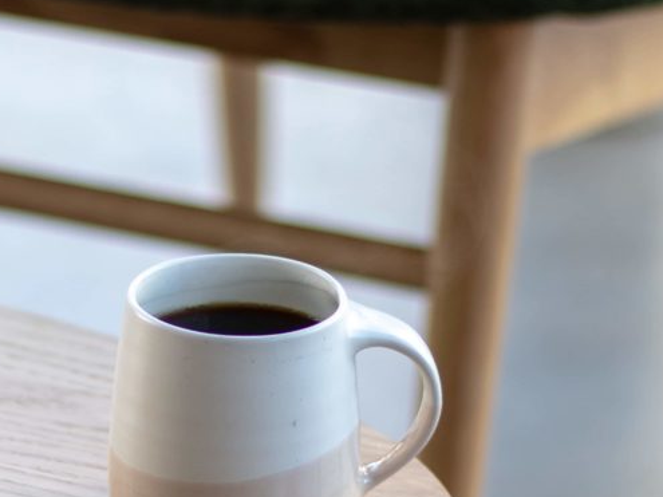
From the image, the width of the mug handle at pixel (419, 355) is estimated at 3.3 centimeters.
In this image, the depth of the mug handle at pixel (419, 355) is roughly 90.0 centimeters.
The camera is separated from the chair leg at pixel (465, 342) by 138.8 centimeters.
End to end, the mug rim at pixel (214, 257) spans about 7.8 centimeters.
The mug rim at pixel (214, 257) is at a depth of 91.7 centimeters.
